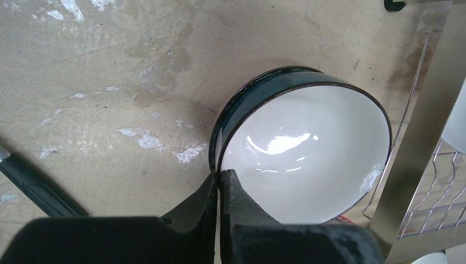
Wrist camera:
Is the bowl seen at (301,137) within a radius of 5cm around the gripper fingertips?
no
